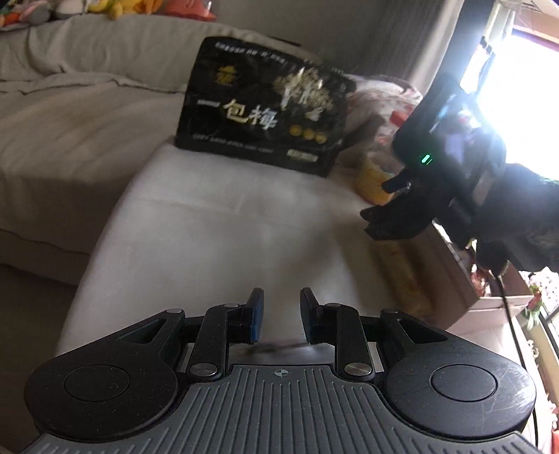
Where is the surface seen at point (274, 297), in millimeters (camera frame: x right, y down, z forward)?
(-4, 53, 205)

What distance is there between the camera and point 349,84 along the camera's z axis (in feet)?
1.143

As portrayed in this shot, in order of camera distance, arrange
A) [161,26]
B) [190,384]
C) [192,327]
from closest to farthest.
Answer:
[190,384] < [192,327] < [161,26]

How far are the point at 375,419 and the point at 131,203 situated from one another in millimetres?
256

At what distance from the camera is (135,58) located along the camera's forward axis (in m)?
0.679

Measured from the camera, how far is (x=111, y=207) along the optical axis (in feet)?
1.289

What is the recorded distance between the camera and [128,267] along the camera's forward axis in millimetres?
175

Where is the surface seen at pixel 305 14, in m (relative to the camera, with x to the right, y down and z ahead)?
(0.108, -0.918, 0.824)

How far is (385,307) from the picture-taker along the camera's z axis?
23.7 cm

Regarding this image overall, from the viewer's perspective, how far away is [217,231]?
0.239 m

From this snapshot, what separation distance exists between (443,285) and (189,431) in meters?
0.272

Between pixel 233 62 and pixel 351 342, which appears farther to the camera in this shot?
pixel 233 62

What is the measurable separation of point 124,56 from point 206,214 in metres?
0.884

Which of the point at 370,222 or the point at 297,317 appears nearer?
the point at 297,317

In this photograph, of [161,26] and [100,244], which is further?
[161,26]

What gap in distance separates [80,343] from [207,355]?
0.123 metres

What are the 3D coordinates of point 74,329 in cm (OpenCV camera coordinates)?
(-13.5, 6.5, 12.3)

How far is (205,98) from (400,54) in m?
0.806

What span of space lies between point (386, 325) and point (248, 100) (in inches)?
12.87

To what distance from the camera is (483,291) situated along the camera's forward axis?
24.2 cm

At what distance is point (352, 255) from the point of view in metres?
0.282

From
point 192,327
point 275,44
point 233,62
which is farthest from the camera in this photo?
point 275,44

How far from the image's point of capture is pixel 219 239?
0.232m
